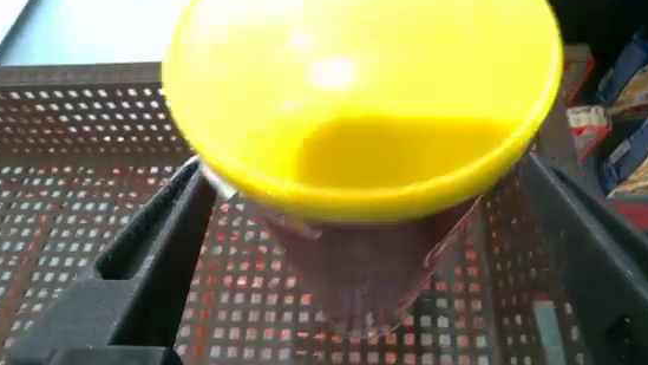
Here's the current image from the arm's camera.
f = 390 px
Q1. What margin of depth does pixel <120, 201> have over pixel <384, 346>? Give it in centimetres. Just the number.
A1. 5.7

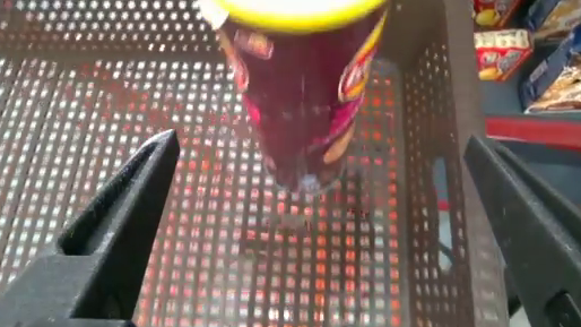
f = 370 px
Q2. What margin of depth does pixel <372, 218> have over pixel <236, 32>? Give it in centimetres. Just the number.
A2. 17.1

